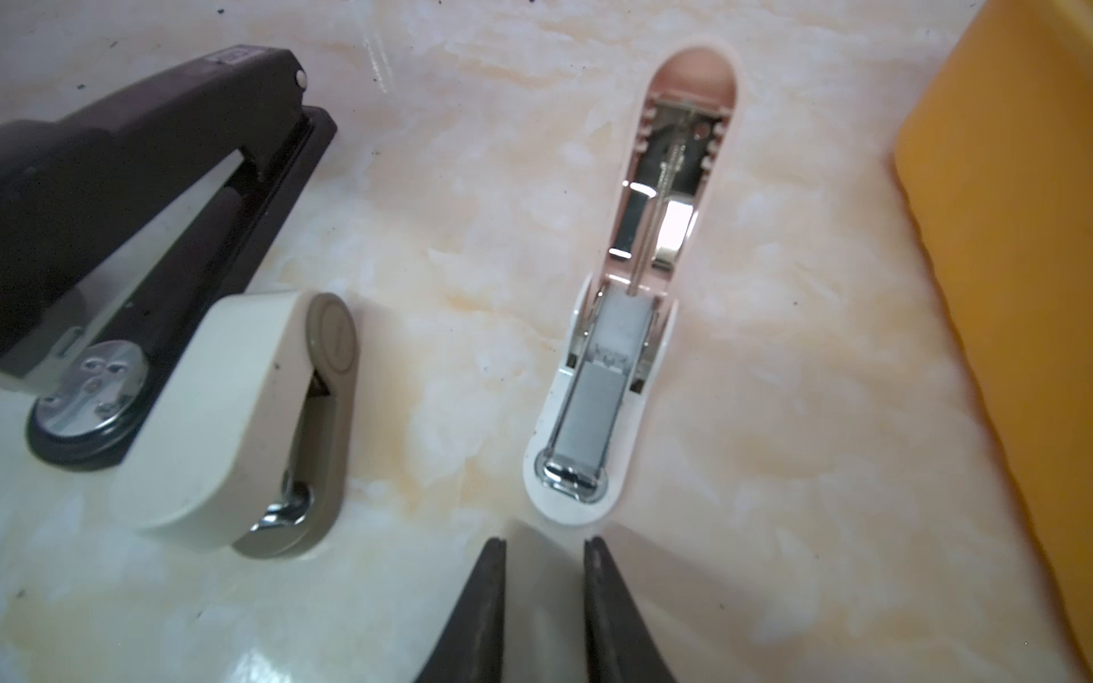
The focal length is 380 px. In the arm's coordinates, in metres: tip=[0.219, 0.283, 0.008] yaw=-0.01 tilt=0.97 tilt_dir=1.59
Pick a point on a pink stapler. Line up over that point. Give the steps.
Pink stapler: pixel (596, 379)
Going straight down, the gripper lands at: (540, 560)
Offset right in the image ≈ 0.016 m
Offset up in the image ≈ 0.041 m
Image right, in the arm's axes = (cos(yaw), sin(yaw)) = (cos(-0.01), sin(-0.01)) = (1.000, -0.010)
Image up, in the arm's axes = (-sin(yaw), cos(yaw)) = (0.010, 1.000)
Move = offset right * image right + offset up * image up = 0.016 * (1.000, -0.010) + 0.041 * (0.010, 1.000) = (0.016, 0.041) m
Goal = tip + move = (0.219, 0.283) + (0.016, 0.041) = (0.235, 0.324) m
Length of the move = sqrt(0.016^2 + 0.041^2) = 0.044 m
Already lined up (within 0.02 m)? 0.044 >= 0.02, so no
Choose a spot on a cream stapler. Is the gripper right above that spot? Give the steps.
Cream stapler: pixel (248, 414)
Going straight down, the gripper lands at: (540, 560)
Offset right in the image ≈ -0.059 m
Offset up in the image ≈ 0.024 m
Image right, in the arm's axes = (cos(yaw), sin(yaw)) = (cos(-0.01), sin(-0.01)) = (1.000, -0.010)
Image up, in the arm's axes = (-sin(yaw), cos(yaw)) = (0.010, 1.000)
Move = offset right * image right + offset up * image up = -0.059 * (1.000, -0.010) + 0.024 * (0.010, 1.000) = (-0.059, 0.025) m
Goal = tip + move = (0.219, 0.283) + (-0.059, 0.025) = (0.160, 0.308) m
Length of the move = sqrt((-0.059)^2 + 0.025^2) = 0.064 m
Lined up (within 0.02 m)? 0.064 >= 0.02, so no
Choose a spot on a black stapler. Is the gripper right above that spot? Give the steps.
Black stapler: pixel (148, 177)
Going straight down, the gripper lands at: (540, 560)
Offset right in the image ≈ -0.109 m
Offset up in the image ≈ 0.089 m
Image right, in the arm's axes = (cos(yaw), sin(yaw)) = (cos(-0.01), sin(-0.01)) = (1.000, -0.010)
Image up, in the arm's axes = (-sin(yaw), cos(yaw)) = (0.010, 1.000)
Move = offset right * image right + offset up * image up = -0.109 * (1.000, -0.010) + 0.089 * (0.010, 1.000) = (-0.108, 0.090) m
Goal = tip + move = (0.219, 0.283) + (-0.108, 0.090) = (0.111, 0.373) m
Length of the move = sqrt((-0.108)^2 + 0.090^2) = 0.141 m
Lined up (within 0.02 m)? 0.141 >= 0.02, so no
